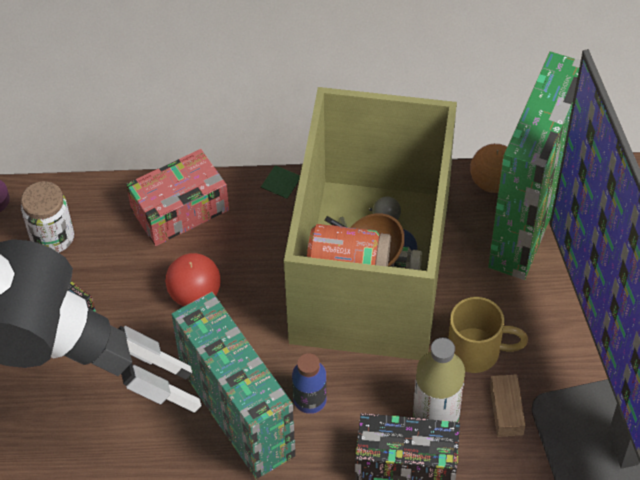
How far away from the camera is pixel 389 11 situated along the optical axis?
11.652 feet

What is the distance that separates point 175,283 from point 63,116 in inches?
47.56

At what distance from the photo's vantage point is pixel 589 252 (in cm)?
207.8

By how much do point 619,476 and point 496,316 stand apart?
0.910 feet

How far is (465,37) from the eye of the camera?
3507mm

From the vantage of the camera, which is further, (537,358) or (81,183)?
(81,183)

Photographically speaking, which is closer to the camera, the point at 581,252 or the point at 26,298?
the point at 26,298

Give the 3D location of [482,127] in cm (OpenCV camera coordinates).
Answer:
(34.3, -23.8, 336.7)

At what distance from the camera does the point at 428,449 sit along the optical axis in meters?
2.12

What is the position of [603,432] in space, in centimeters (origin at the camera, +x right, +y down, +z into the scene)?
(39.2, 26.6, 220.2)

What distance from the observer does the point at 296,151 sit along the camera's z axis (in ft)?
10.95

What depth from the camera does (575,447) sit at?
2.19 metres

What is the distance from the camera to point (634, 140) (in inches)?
131.61

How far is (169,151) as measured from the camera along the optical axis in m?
3.34

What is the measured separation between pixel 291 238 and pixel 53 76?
4.835 feet

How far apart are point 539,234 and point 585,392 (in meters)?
0.25
